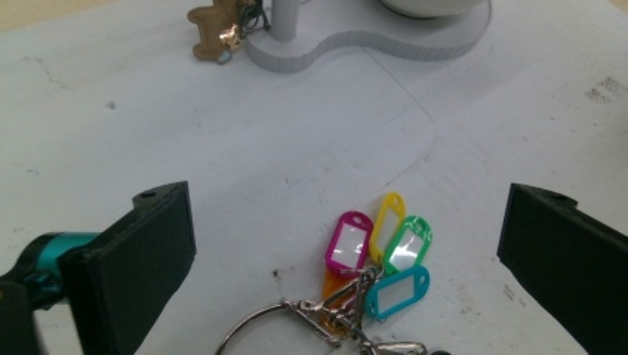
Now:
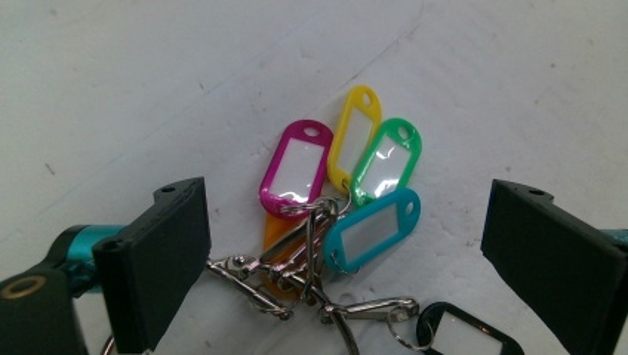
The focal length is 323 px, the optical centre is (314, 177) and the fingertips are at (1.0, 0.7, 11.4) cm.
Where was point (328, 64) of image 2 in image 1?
[370, 173]
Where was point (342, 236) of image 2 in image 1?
[378, 294]
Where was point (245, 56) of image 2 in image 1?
[316, 164]
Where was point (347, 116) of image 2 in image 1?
[383, 212]
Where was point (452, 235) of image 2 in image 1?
[451, 304]
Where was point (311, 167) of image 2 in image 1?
[358, 244]
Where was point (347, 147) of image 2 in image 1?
[382, 232]
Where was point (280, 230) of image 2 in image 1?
[335, 285]
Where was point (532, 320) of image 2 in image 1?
out of view
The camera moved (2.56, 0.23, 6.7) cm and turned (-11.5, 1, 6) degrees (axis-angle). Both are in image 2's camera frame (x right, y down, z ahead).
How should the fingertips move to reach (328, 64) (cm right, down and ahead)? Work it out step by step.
Same point in image 1: (370, 173)
Lens distortion: small
With the camera's turn undone = (370, 173) rotated by (11.5, -1, -6) degrees = (361, 102)
Disparity in y = 102 - 64 = 38 px
Pixels from centre = 102 - 177 = -75 px
Depth = (focal length · move down - pixels from centre · move ahead) / disparity = (323 · 0.23 - (-75) · 6.7) / 38 = (74.29 - (-502.5)) / 38 = 576.79 / 38 = 15.2 cm
Right of the camera = (x - centre x) · depth / focal length = (328 - 314) · 15.2 / 323 = 0.7 cm
Down from the camera = (y - centre y) · depth / focal length = (64 - 177) · 15.2 / 323 = -5.3 cm
Offset = (right, down, depth) - fingertips = (0.7, -5.3, 15.2) - (1.0, 0.7, 11.4) = (-0.3, -6.0, 3.8) cm
Between the fingers? no
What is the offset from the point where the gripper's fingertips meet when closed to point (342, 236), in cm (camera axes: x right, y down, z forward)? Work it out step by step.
Same point in image 1: (378, 294)
Lens distortion: small
With the camera's turn undone = (378, 294) rotated by (11.5, -1, -6) degrees = (377, 218)
Disparity in x = 377 - 342 = 35 px
Pixels from centre = 377 - 314 = 63 px
Depth = (focal length · move right - pixels from centre · move ahead) / disparity = (323 · 2.56 - 63 · 6.7) / 35 = (826.88 - 422.1) / 35 = 404.78 / 35 = 11.6 cm
Right of the camera = (x - centre x) · depth / focal length = (342 - 314) · 11.6 / 323 = 1.0 cm
Down from the camera = (y - centre y) · depth / focal length = (236 - 177) · 11.6 / 323 = 2.1 cm
Offset = (right, down, depth) - fingertips = (1.0, 2.1, 11.6) - (1.0, 0.7, 11.4) = (0.0, 1.4, 0.2) cm
Between the fingers? maybe
